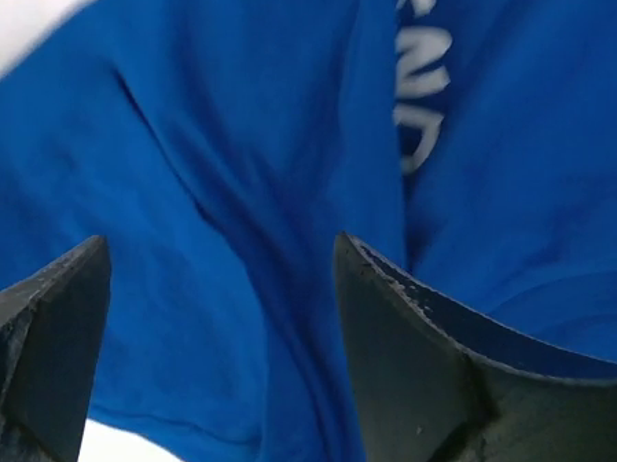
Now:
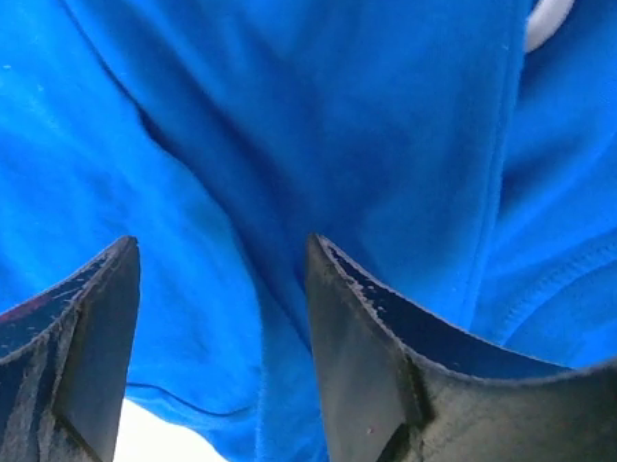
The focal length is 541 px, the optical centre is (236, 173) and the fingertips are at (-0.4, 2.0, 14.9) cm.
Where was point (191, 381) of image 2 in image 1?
[218, 414]
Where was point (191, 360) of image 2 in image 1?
[222, 391]
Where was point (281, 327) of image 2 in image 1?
[284, 361]
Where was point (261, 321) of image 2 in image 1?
[269, 353]
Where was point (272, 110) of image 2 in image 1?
[278, 210]
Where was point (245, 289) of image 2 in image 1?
[258, 328]
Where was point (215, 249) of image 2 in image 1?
[238, 299]
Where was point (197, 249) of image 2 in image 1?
[226, 300]
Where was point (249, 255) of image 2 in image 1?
[262, 300]
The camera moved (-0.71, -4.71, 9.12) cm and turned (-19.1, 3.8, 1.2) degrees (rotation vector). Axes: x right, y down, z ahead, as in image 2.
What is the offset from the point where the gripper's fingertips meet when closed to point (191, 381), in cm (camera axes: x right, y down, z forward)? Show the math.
In image 1: (218, 414)
Lens distortion: small
Without the rotation = (218, 414) rotated by (19.1, -3.8, -1.2) degrees = (187, 221)
Parallax in y = 221 - 381 = -160 px
Pixels from centre = 221 - 173 = 48 px
Depth = (focal length × move down - pixels from centre × move ahead) / parallax = (541 × (-4.71) - 48 × 9.12) / (-160) = (-2548.11 - 437.76) / (-160) = -2985.87 / (-160) = 18.7 cm
Right of the camera = (x - centre x) × depth / focal length = (191 - 236) × 18.7 / 541 = -1.6 cm
Down from the camera = (y - centre y) × depth / focal length = (381 - 173) × 18.7 / 541 = 7.2 cm
From the fingertips = (right, down, depth) - fingertips = (-1.6, 7.2, 18.7) - (-0.4, 2.0, 14.9) = (-1.2, 5.2, 3.8) cm
Would the fingertips close on that exact spot? no
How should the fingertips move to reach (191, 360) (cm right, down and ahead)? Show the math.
In image 1: (222, 391)
Lens distortion: small
Without the rotation = (222, 391) rotated by (19.1, -3.8, -1.2) degrees = (190, 201)
Parallax in y = 201 - 360 = -159 px
Pixels from centre = 201 - 173 = 28 px
Depth = (focal length × move down - pixels from centre × move ahead) / parallax = (541 × (-4.71) - 28 × 9.12) / (-159) = (-2548.11 - 255.36) / (-159) = -2803.47 / (-159) = 17.6 cm
Right of the camera = (x - centre x) × depth / focal length = (191 - 236) × 17.6 / 541 = -1.5 cm
Down from the camera = (y - centre y) × depth / focal length = (360 - 173) × 17.6 / 541 = 6.1 cm
From the fingertips = (right, down, depth) - fingertips = (-1.5, 6.1, 17.6) - (-0.4, 2.0, 14.9) = (-1.1, 4.1, 2.7) cm
Would the fingertips close on that exact spot? no
